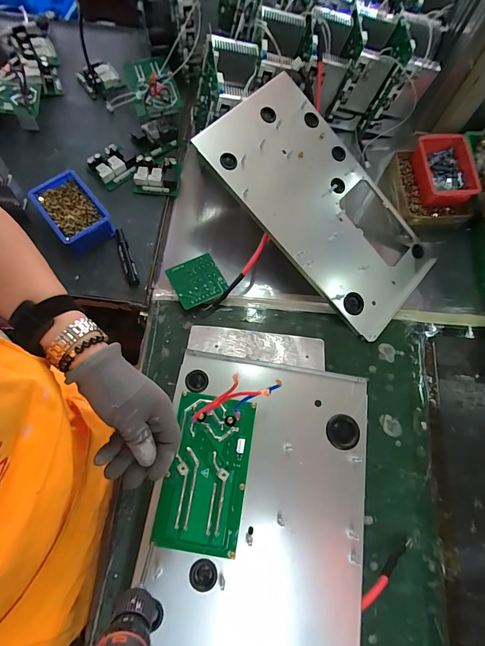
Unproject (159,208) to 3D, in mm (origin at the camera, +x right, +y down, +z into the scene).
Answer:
(-178, -245, 724)

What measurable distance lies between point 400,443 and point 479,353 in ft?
0.776

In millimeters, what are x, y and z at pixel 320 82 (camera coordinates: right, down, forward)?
(160, -494, 697)

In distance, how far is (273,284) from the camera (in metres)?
0.679

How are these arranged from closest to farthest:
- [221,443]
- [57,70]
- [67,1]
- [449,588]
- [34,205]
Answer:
[221,443] < [449,588] < [34,205] < [57,70] < [67,1]

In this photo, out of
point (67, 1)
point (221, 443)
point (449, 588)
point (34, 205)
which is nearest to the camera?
point (221, 443)

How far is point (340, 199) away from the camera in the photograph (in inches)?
25.84

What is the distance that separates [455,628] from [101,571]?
52.0cm

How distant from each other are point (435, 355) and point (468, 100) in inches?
20.45

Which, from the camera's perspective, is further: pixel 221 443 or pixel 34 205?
pixel 34 205

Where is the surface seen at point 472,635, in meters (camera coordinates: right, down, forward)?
(0.332, 0.452, 0.485)

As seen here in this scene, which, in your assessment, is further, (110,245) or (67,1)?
(67,1)

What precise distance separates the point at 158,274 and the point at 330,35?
58.5 cm

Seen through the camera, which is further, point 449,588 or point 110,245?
point 110,245

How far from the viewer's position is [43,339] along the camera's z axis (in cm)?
34.2

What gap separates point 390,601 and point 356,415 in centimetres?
30.0

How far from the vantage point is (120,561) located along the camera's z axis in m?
0.498

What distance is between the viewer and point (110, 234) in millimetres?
687

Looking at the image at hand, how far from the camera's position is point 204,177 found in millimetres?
770

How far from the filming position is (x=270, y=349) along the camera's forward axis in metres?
0.467

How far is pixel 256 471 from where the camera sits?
407 millimetres

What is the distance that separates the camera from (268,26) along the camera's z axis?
654 mm

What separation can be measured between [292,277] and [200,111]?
401 mm
